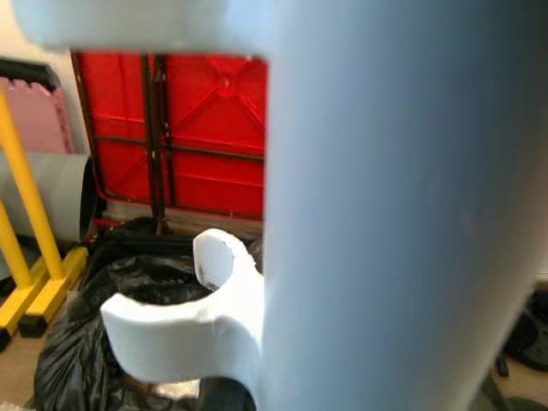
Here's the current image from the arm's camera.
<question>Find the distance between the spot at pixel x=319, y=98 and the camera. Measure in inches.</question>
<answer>Roughly 3.1 in.</answer>
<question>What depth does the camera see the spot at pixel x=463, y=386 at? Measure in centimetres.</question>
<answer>Roughly 10.4 cm.</answer>
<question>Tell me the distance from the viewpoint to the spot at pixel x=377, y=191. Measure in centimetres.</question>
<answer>Roughly 7.3 cm.</answer>
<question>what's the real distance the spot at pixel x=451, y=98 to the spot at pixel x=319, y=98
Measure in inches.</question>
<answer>Roughly 1.1 in.</answer>
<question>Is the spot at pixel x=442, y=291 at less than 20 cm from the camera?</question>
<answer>Yep.</answer>
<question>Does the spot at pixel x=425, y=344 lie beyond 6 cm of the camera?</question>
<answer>Yep.</answer>
